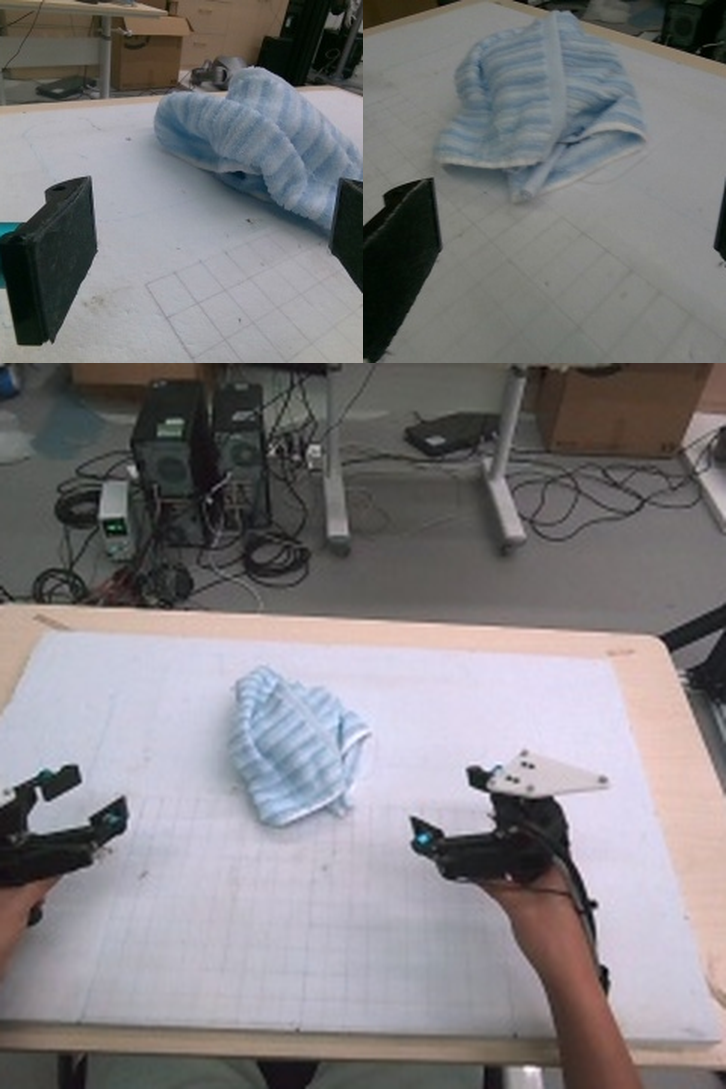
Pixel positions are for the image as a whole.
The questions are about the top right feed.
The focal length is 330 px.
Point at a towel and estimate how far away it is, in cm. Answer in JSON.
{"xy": [540, 97], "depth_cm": 24.3}
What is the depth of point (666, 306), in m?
0.180
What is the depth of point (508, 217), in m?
0.230
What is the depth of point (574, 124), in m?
0.266
